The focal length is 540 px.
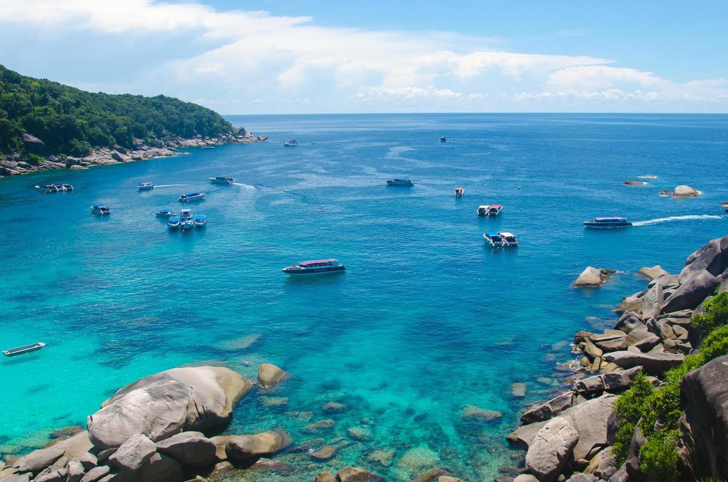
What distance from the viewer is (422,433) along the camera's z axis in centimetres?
4132

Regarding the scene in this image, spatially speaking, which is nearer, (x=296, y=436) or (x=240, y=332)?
(x=296, y=436)

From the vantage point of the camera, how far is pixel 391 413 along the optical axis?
44485 millimetres

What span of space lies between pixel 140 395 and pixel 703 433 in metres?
34.7

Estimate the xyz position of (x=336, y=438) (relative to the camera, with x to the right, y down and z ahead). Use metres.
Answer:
(-1.98, 14.69, 40.86)

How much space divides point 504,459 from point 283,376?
71.0 ft

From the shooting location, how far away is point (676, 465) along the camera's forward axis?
81.5ft

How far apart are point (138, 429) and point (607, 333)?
42.3 m

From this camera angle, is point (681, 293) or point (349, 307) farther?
point (349, 307)

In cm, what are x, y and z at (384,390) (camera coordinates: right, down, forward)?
(187, 1325, 4838)

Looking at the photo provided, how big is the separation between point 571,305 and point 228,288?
4502 cm

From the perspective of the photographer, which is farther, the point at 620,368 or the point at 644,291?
the point at 644,291

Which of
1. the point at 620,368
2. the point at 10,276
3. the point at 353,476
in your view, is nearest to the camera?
the point at 353,476

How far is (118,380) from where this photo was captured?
51.1 m

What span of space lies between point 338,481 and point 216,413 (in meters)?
11.6

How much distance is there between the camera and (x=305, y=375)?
50794 millimetres

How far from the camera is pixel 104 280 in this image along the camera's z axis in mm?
78365

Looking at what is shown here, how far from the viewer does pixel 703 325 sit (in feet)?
140

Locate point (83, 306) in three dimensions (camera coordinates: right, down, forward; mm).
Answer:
(-34655, 8055, 68802)

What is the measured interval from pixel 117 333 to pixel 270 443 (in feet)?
98.7

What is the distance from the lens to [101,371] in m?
52.9

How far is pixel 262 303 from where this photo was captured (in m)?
68.9

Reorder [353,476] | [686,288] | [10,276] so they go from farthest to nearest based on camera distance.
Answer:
[10,276] > [686,288] > [353,476]
